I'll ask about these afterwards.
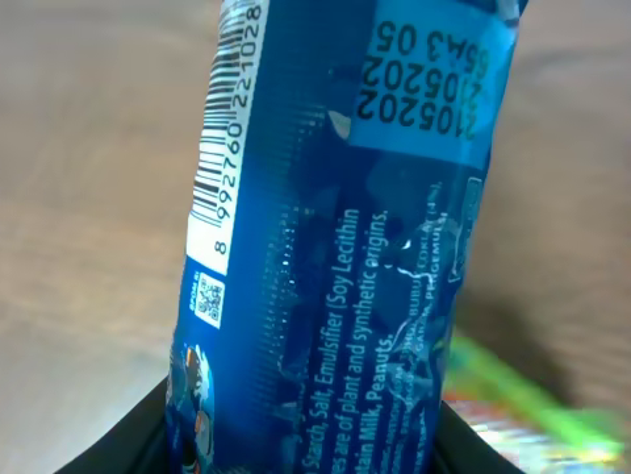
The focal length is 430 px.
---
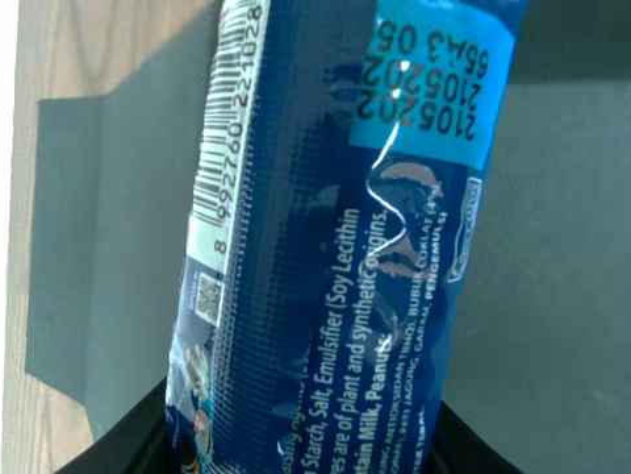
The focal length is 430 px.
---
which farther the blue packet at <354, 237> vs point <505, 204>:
point <505, 204>
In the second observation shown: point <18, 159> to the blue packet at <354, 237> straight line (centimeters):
35.9
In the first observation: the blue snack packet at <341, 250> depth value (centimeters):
6.1
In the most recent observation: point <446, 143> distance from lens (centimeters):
6.1
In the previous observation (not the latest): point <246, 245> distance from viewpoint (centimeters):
6.2
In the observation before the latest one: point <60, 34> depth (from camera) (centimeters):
30.9
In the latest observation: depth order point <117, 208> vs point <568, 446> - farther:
point <117, 208>
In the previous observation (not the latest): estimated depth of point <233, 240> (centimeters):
6.3
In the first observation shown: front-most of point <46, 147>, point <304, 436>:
point <304, 436>
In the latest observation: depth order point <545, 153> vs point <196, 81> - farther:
point <196, 81>
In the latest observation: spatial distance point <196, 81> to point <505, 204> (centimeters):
16.7
